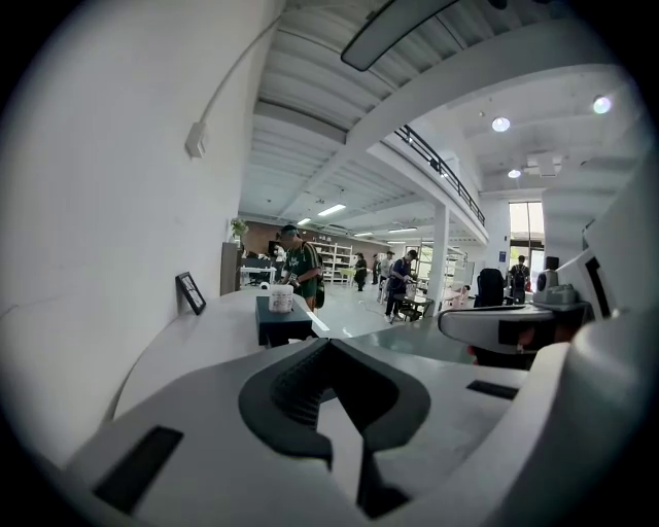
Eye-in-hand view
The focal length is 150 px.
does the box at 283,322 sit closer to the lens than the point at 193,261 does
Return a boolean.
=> true
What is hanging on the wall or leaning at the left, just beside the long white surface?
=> A dark-framed picture or sign
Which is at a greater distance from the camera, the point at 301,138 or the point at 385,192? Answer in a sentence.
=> Comparing the point at 301,138 with the point at 385,192, the object at greater depth is the point at 385,192.
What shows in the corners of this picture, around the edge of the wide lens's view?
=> Black, rounded corners
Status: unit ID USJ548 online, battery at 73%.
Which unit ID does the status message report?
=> The status message reports unit ID USJ548.
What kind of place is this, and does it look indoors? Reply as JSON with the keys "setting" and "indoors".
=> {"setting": "large open workspace with a high ceiling", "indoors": true}
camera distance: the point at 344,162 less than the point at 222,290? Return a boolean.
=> false
